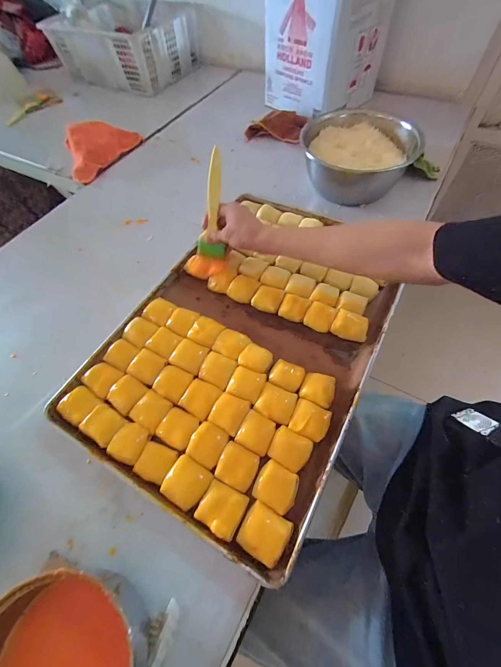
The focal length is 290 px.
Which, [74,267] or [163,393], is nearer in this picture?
[163,393]

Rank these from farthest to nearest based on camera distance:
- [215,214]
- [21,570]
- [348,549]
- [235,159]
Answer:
[235,159], [215,214], [348,549], [21,570]

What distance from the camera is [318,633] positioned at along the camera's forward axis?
0.336 metres

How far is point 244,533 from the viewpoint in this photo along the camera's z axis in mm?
337

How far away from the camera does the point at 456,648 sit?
0.266 meters

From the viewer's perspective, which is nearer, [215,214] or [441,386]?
[215,214]

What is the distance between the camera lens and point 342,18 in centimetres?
64.6

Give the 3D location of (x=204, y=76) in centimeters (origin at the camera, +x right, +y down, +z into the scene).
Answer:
(-17.1, -94.9, 105.9)

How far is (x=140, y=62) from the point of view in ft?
2.938

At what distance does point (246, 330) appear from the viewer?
51.2cm

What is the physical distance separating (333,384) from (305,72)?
826mm

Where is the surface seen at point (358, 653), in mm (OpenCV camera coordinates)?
(116, 346, 310)

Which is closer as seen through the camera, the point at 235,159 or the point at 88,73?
the point at 235,159

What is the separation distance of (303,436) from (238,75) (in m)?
1.290

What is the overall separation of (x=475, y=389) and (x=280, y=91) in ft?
3.675

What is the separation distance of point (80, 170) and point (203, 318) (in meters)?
0.571

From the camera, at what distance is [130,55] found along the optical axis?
2.886 feet

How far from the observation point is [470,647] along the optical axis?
25.8 centimetres

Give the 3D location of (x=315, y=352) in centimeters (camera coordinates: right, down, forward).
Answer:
(10.9, 3.2, 48.1)

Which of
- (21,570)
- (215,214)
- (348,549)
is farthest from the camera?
(215,214)

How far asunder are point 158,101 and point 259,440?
1.195m

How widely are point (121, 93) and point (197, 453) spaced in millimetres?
1226

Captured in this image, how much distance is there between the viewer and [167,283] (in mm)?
549
